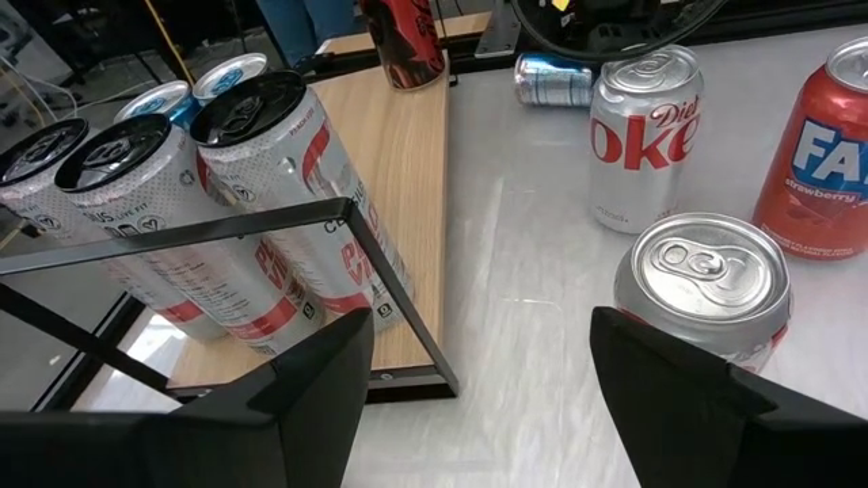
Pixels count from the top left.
Question: Robot, is the silver Diet Coke can at x=703, y=275 under 3 inches from your finger tips? Answer yes or no.
Answer: no

Question: Robot, is the blue can at x=170, y=100 under 5 inches from your finger tips? Answer yes or no.
Answer: no

Question: Robot, is the logo at x=830, y=157 under 5 inches from your finger tips? Answer yes or no.
Answer: no

